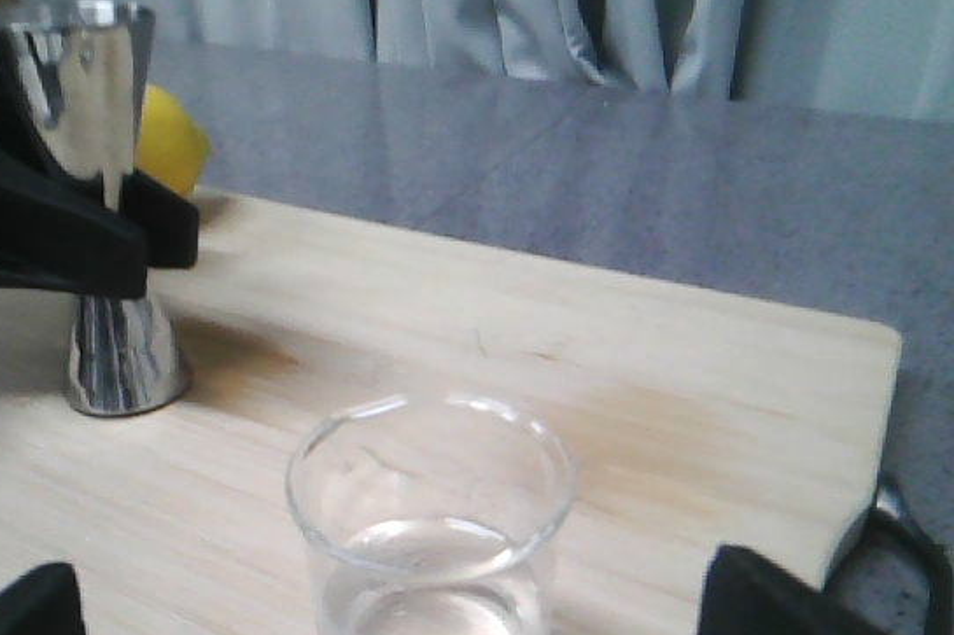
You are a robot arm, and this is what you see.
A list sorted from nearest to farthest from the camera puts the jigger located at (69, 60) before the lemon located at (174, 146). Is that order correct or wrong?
correct
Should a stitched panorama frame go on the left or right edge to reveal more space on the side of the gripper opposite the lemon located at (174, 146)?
right
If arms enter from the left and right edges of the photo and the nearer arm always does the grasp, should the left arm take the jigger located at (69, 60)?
yes
